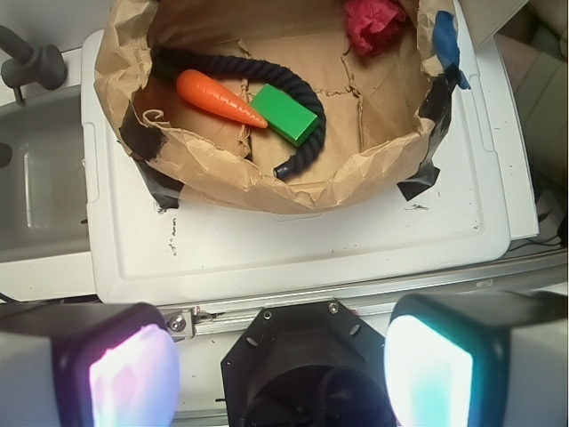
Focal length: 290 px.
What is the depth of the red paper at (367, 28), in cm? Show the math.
Real size ≈ 4.9 cm
Endpoints: (346, 28), (400, 28)
Apparent size = 400 - 346 = 54 px
Distance from the camera = focal length · real size / apparent size = 290 · 4.9 / 54 = 26.3 cm
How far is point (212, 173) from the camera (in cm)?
16.2
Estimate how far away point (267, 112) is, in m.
0.262
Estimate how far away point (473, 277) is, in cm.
26.9
